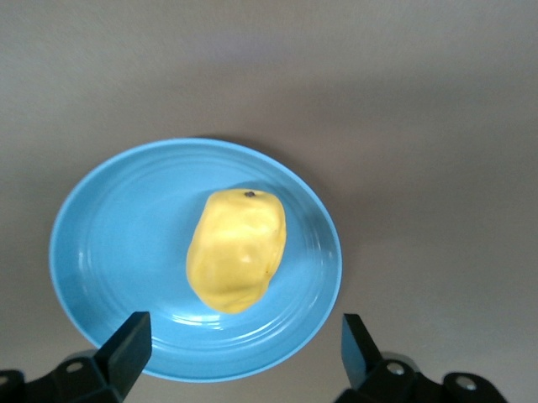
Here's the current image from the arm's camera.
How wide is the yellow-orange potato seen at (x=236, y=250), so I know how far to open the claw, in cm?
5.9 cm

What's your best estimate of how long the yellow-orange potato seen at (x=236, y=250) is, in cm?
8.5 cm

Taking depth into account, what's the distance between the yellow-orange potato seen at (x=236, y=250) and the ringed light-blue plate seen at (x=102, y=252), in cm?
10.7 cm

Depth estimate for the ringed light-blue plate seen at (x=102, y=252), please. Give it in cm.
23.3 cm

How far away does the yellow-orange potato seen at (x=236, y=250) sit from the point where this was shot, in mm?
198 mm

